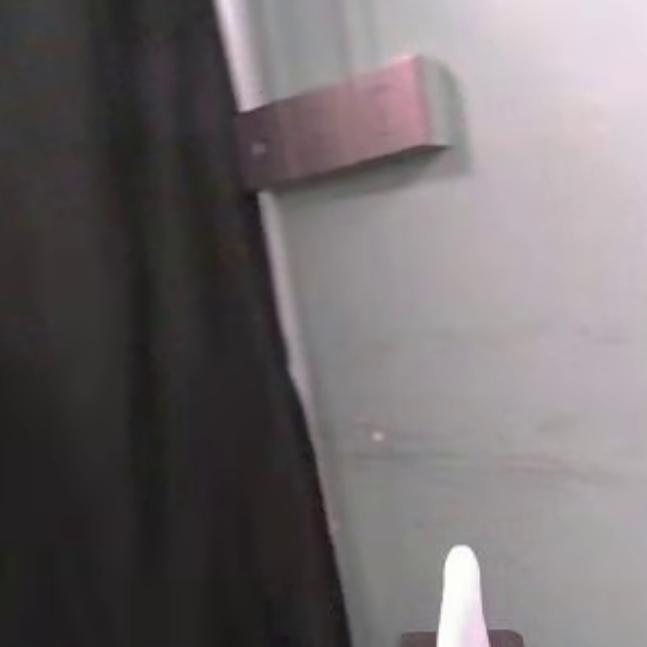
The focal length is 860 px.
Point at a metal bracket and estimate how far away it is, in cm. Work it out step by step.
Location: (344, 124)
Endpoints: (337, 83), (359, 169)
Size in the image = √((359 − 337)² + (169 − 83)²) = 89 px
Actual size ≈ 9.1 cm
Depth = focal length × actual size ÷ size in the image = 860 × 9.1 ÷ 89 = 87.9 cm
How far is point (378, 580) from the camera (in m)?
1.027
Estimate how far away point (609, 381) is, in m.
0.800
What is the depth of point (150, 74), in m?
0.957
